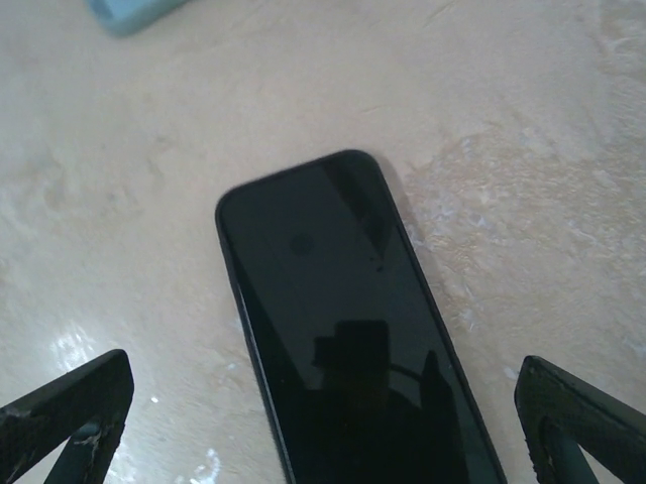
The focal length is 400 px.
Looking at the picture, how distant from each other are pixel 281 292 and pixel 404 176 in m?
0.07

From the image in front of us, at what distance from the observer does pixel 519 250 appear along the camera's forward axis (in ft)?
0.54

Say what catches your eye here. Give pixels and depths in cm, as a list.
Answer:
- dark screen (354, 334): 15.5 cm

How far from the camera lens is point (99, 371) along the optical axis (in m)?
0.08

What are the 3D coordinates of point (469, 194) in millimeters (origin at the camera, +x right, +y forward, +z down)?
(65, 173, -20)

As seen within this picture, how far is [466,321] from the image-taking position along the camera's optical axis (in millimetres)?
160

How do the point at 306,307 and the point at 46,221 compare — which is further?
the point at 46,221

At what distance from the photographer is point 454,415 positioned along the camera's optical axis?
0.479 ft

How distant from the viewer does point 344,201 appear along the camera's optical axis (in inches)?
6.66

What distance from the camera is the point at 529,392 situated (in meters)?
0.09

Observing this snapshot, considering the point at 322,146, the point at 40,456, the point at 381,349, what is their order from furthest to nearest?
the point at 322,146
the point at 381,349
the point at 40,456

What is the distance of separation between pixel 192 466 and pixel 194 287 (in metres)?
0.07

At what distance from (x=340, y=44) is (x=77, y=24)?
0.468 feet

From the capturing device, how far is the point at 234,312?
0.17 metres

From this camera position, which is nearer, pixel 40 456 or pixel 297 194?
pixel 40 456

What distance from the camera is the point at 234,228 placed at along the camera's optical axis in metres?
0.17

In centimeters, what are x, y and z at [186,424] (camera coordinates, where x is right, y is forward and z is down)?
(-5.4, 15.8, 7.4)

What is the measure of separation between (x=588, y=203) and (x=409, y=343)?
3.90 inches
